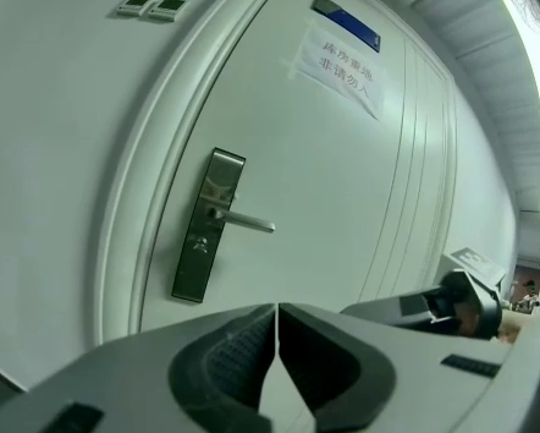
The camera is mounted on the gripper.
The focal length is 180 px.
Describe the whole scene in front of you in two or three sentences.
A closed, light-coloured door set in a pale wall fills most of the view, with a silver lever on a dark plate, a white printed notice and a blue sign higher up. My black gripper fingers are at the bottom, and a black device sits to their right. Part of a high ceiling and a cluttered area can be seen at the far right.

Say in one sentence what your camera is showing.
A pale door with a dark lock plate and a metal lever handle is seen from behind a black two-fingered gripper.

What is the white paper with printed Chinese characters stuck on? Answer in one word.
Door

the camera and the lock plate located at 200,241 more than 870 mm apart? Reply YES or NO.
NO

